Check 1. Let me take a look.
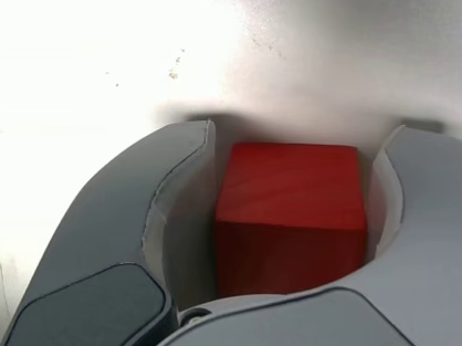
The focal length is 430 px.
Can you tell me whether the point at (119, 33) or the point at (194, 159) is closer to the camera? the point at (194, 159)
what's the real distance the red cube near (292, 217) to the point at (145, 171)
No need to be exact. 40 mm
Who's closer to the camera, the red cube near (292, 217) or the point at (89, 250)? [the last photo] the point at (89, 250)
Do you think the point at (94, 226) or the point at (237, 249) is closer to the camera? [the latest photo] the point at (94, 226)
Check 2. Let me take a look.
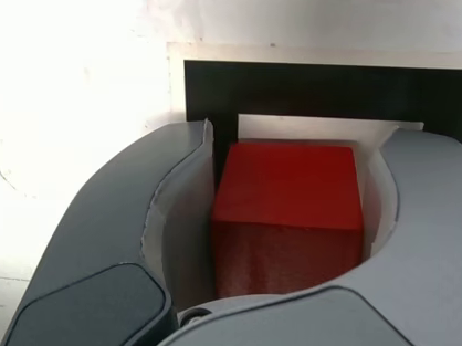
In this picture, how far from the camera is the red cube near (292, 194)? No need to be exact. 122 mm
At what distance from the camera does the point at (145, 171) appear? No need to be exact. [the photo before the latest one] 98 mm
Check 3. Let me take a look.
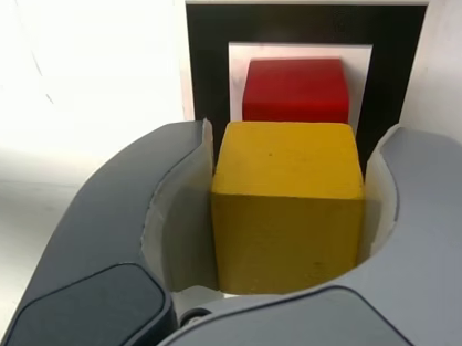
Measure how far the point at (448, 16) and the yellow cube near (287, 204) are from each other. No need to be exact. 119 mm
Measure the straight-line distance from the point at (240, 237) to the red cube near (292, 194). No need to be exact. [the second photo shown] 20 mm
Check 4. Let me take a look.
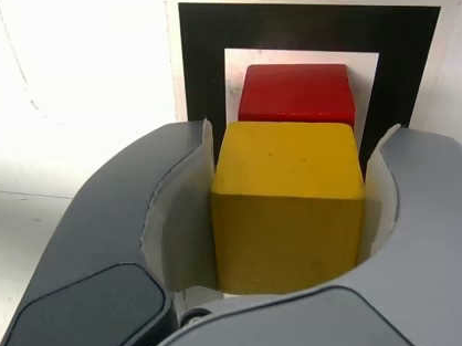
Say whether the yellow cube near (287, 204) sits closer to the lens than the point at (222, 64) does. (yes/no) yes
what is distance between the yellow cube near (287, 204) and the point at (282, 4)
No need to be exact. 90 mm
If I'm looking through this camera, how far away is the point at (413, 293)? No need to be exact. 62 mm
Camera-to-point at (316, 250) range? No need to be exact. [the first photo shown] 113 mm
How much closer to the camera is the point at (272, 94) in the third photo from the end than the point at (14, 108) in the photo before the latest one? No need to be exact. 84 mm
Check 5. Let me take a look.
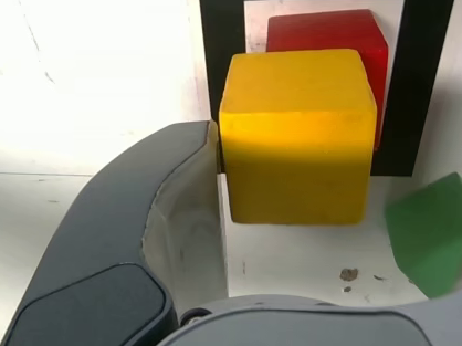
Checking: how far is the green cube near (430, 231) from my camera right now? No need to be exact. 199 mm
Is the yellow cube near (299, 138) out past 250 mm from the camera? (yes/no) no
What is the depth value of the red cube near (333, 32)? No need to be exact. 152 mm
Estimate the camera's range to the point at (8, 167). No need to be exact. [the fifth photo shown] 241 mm
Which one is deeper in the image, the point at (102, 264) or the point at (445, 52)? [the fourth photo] the point at (445, 52)
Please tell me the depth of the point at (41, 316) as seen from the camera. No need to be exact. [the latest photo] 68 mm
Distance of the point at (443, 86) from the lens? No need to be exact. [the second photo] 136 mm
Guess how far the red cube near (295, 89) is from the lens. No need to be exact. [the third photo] 168 mm
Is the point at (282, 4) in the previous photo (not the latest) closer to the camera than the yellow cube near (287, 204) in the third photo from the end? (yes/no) no
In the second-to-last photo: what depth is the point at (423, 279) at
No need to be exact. 64 mm
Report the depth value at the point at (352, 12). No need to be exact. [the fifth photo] 167 mm
